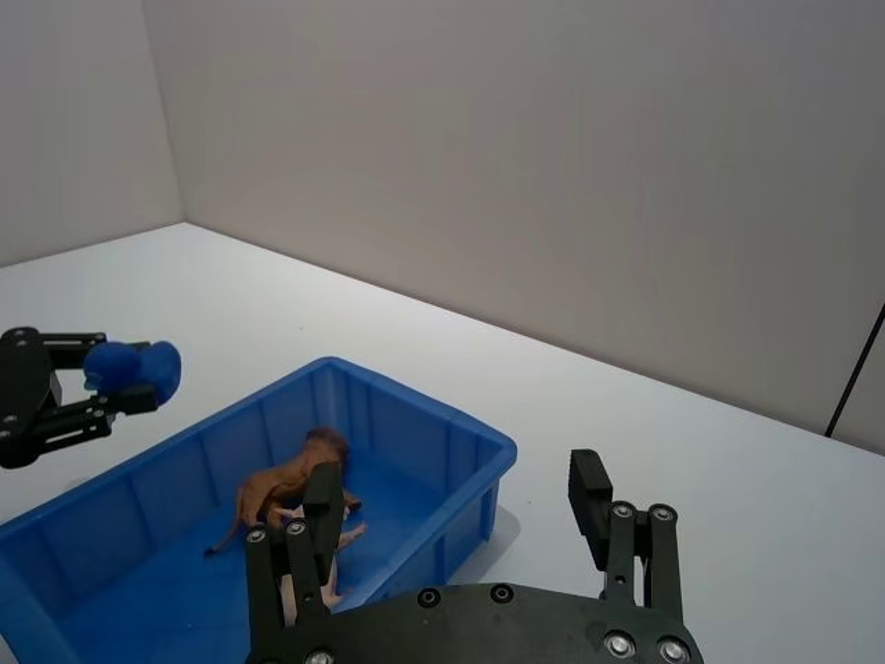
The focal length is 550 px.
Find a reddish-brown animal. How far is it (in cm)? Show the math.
Position in the image: (263, 494)
Edges: (208, 555), (337, 432)
Span in the image = √((337 − 208)² + (555 − 432)²) = 178 px
Actual span ≈ 11.6 cm
Distance from the camera = focal length × actual span ÷ span in the image = 550 × 11.6 ÷ 178 = 35.8 cm
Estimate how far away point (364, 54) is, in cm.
59.5
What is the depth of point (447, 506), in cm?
29.9
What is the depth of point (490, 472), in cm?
32.2
